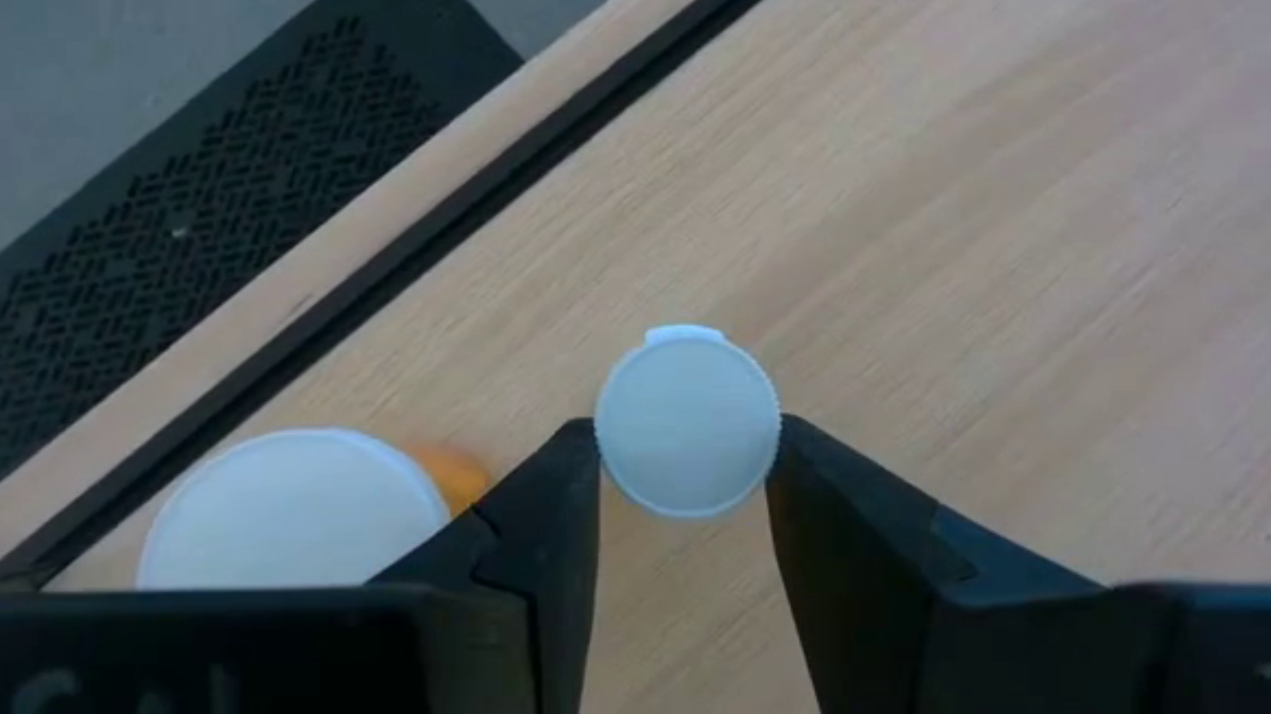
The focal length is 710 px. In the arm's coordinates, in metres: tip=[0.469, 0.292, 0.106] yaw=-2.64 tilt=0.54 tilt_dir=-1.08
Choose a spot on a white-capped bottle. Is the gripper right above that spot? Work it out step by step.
White-capped bottle: pixel (686, 420)
Where the gripper would land: (679, 451)
Error right in the image ≈ -0.001 m
Error up in the image ≈ 0.004 m
Image right, in the arm's axes = (cos(yaw), sin(yaw)) = (cos(-2.64), sin(-2.64)) = (-0.877, -0.481)
Image up, in the arm's axes = (-sin(yaw), cos(yaw)) = (0.481, -0.877)
Move = error right * image right + error up * image up = -0.001 * (-0.877, -0.481) + 0.004 * (0.481, -0.877) = (0.003, -0.003) m
New position = tip + move = (0.469, 0.292) + (0.003, -0.003) = (0.472, 0.289) m
Distance to move = sqrt(0.003^2 + (-0.003)^2) = 0.004 m
Lined up (within 0.02 m)? 0.004 < 0.02, so yes
